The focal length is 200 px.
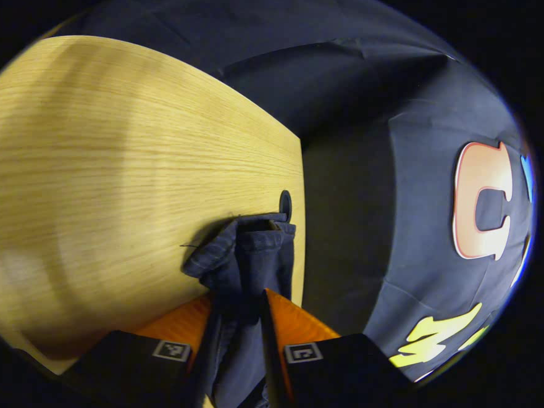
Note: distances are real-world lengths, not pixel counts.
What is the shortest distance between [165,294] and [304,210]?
1.122 feet

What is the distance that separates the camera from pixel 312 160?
392 mm

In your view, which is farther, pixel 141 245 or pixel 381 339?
pixel 381 339

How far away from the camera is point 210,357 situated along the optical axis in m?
0.052

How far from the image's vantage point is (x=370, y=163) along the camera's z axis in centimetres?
32.9

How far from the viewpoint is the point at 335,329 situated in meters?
0.379

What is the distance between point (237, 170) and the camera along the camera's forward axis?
0.580ft

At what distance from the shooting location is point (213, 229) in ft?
0.468

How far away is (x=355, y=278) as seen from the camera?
1.176ft

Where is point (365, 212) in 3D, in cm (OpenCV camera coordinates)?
(17.6, 1.6, 34.4)

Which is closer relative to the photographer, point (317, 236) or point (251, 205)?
point (251, 205)

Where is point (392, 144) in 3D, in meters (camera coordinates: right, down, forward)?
(0.223, -0.125, 0.300)

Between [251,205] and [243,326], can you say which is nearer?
[243,326]

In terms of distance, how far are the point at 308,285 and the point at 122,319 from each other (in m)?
0.413

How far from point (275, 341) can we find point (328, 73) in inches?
18.82

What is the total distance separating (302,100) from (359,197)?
0.260 meters

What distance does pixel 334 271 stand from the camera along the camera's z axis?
0.382 metres

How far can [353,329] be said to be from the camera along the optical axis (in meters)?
0.357

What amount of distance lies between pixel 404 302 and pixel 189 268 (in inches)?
17.76

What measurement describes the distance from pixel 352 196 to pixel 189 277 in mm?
325

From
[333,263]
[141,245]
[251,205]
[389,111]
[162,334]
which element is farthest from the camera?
[333,263]

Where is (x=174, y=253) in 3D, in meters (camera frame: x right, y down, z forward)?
(-0.058, 0.034, 0.105)

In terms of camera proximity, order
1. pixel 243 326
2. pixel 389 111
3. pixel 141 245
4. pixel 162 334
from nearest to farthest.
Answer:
pixel 162 334, pixel 141 245, pixel 243 326, pixel 389 111
